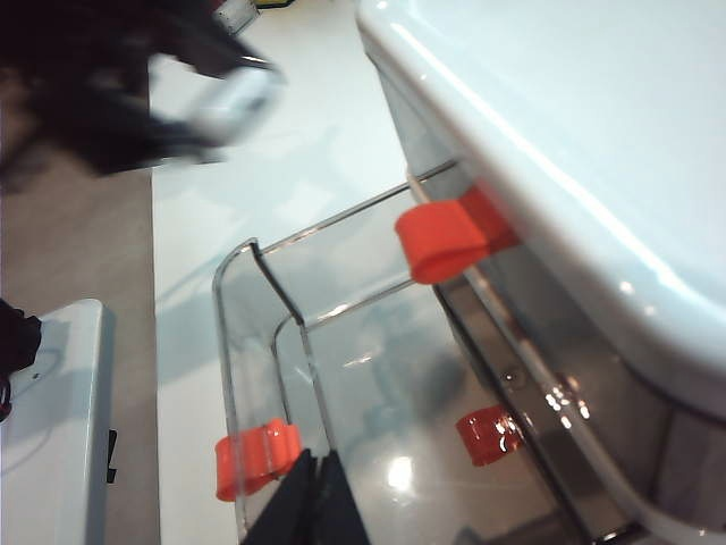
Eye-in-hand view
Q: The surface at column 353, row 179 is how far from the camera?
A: The surface at column 353, row 179 has a depth from the camera of 49.2 cm.
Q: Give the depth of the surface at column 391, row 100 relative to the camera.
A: Relative to the camera, the surface at column 391, row 100 sits at a depth of 12.9 cm.
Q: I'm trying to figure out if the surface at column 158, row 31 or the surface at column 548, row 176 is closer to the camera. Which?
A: The surface at column 158, row 31 and the surface at column 548, row 176 differ in depth, and the closer of them is the surface at column 548, row 176.
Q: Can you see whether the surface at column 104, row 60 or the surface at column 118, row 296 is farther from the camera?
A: Of the surface at column 104, row 60 and the surface at column 118, row 296, the one with the larger depth is the surface at column 118, row 296.
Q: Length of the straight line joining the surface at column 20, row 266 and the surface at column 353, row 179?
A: The distance of the surface at column 20, row 266 from the surface at column 353, row 179 is about 196.0 cm.
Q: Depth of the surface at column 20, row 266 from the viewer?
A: The distance between the lens and the surface at column 20, row 266 is 195.7 cm.
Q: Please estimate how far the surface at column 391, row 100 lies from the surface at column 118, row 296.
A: The segment joining the surface at column 391, row 100 and the surface at column 118, row 296 has a length of 172.4 cm.
